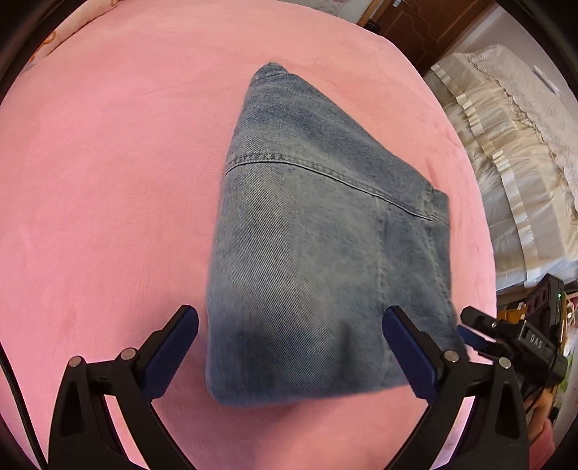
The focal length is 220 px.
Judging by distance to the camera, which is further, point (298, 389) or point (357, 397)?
point (357, 397)

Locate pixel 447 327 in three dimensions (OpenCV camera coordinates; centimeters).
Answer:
(17.1, 9.0, 18.2)

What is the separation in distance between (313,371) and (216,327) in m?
0.07

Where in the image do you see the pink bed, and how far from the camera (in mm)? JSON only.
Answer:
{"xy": [108, 180], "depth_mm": 159}

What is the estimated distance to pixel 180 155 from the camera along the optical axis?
191 mm

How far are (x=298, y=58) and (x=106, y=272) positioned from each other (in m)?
0.48

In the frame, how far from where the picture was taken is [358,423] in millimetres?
164

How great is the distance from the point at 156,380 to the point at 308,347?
0.295 feet

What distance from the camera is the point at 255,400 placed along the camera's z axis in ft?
0.38

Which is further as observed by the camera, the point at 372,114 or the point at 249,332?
the point at 372,114

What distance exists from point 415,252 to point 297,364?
15.9 cm

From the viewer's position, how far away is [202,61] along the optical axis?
0.26 meters

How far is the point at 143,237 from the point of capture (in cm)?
15.9

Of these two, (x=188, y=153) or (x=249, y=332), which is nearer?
(x=249, y=332)

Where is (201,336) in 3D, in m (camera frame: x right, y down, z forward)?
(-0.067, 0.072, 0.153)

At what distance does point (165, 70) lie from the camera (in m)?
0.23

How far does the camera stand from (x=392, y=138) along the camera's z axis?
1.045 ft

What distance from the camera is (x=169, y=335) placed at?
0.271ft
